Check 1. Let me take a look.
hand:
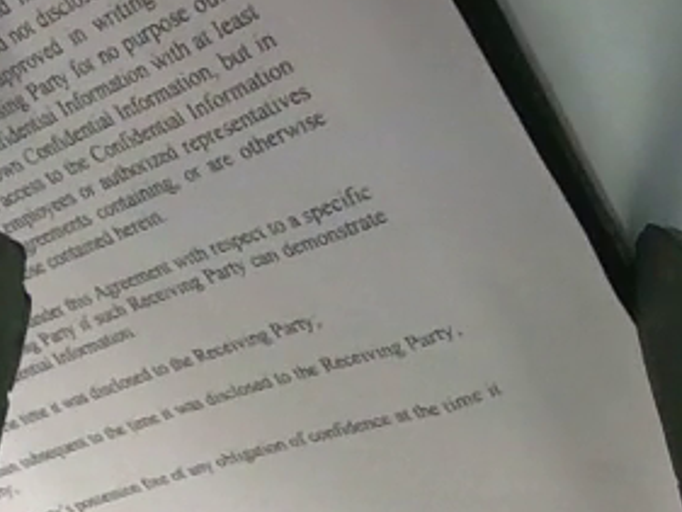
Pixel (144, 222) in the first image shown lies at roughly 16.5 centimetres from the camera.
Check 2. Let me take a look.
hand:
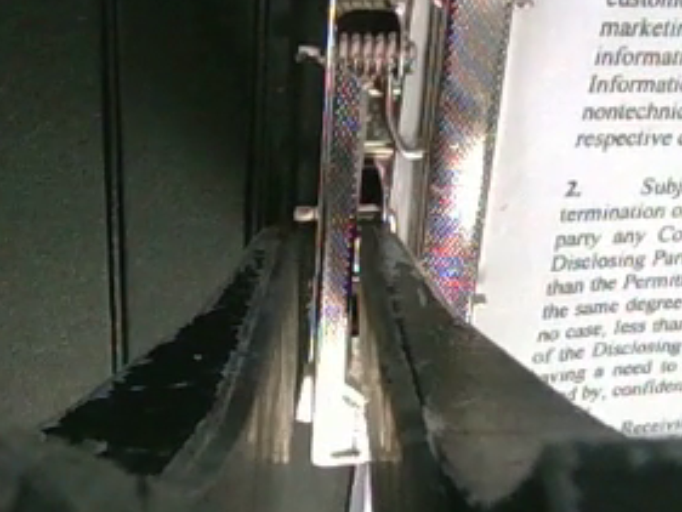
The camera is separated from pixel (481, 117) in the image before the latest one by 14.2 centimetres.
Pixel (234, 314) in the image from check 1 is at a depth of 17.2 centimetres.
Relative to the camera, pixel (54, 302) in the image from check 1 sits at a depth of 17.9 centimetres.
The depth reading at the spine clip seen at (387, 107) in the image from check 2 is 14.3 centimetres.
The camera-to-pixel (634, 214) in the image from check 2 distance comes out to 16.1 centimetres.
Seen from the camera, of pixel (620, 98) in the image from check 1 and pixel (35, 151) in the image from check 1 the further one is pixel (35, 151) in the image from check 1.
